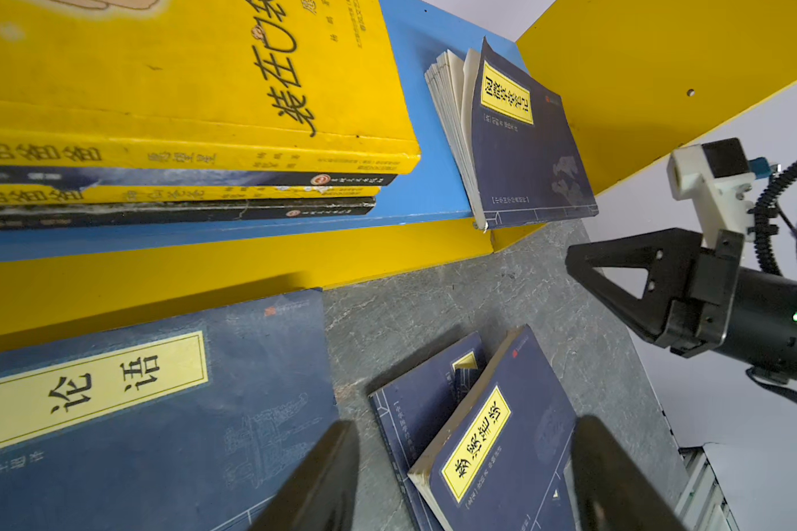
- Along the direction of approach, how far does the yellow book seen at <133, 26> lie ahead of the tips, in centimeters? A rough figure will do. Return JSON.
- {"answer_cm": 7}
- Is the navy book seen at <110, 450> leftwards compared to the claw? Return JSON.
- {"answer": true}
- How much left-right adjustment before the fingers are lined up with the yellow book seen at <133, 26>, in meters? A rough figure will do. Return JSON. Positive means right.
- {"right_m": -0.10}
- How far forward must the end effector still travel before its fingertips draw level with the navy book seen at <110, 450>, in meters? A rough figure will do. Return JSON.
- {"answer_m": 0.07}
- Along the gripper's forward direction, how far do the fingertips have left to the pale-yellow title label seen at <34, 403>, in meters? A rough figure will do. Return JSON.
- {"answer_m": 0.07}
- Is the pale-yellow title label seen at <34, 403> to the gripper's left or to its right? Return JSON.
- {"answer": "left"}
